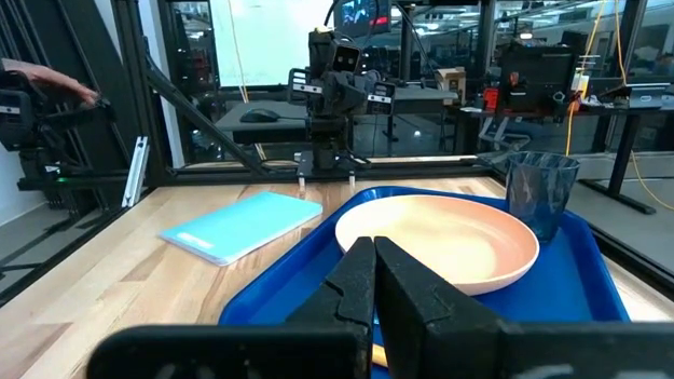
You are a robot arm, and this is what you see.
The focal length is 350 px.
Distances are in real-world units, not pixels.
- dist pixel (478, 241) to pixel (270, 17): 10.1 feet.
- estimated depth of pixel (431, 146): 12.0 feet.
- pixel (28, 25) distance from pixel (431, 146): 10.8 feet.
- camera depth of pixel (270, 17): 10.0 feet.
